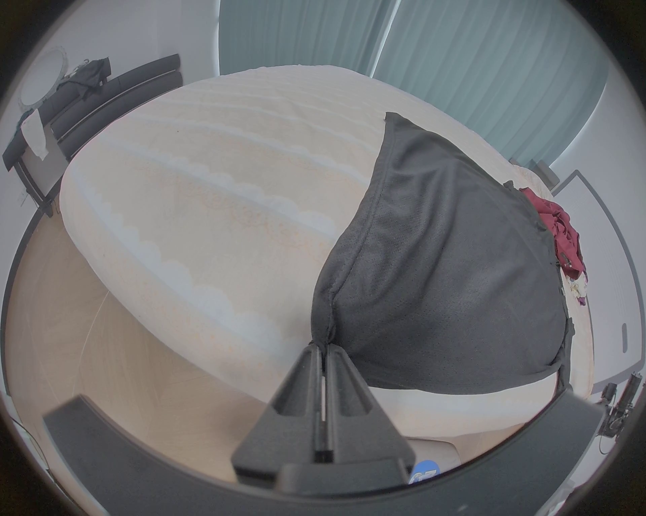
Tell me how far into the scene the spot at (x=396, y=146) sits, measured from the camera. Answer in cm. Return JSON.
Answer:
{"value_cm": 20.9}
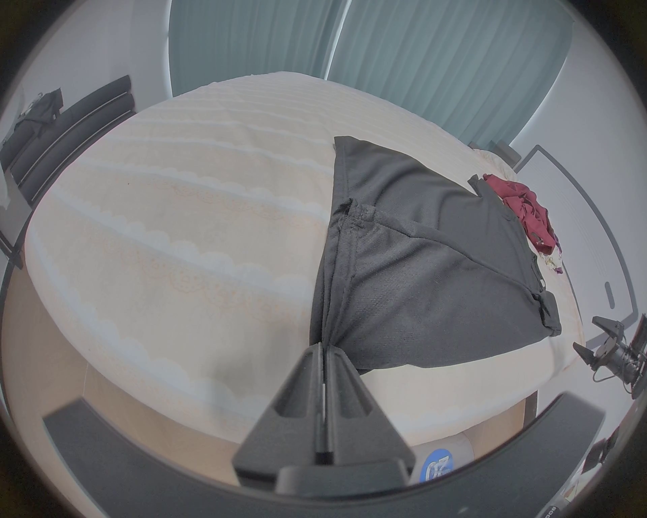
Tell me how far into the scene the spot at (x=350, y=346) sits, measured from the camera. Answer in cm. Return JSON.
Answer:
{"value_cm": 10.3}
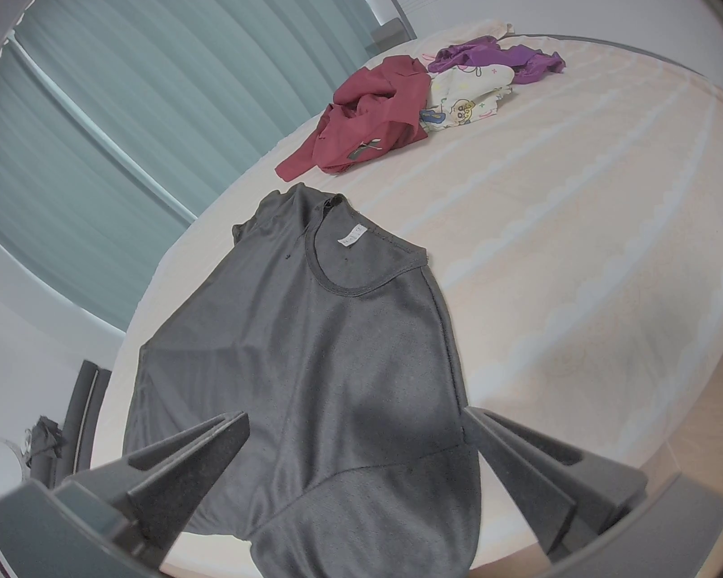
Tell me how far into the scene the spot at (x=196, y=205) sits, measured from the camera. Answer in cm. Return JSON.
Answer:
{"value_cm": 137.4}
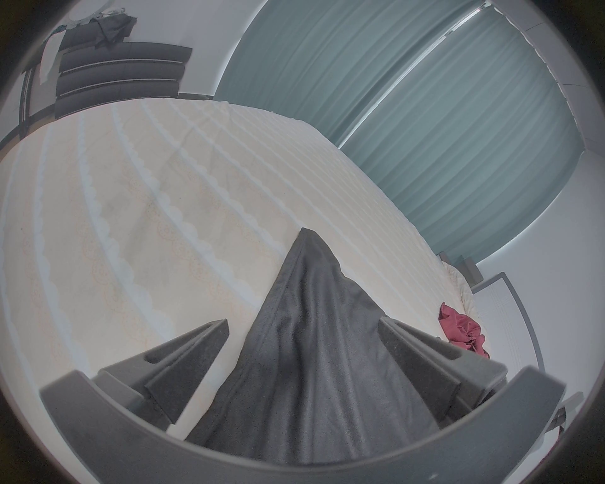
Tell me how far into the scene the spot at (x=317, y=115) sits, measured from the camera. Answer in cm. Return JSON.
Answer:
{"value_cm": 121.1}
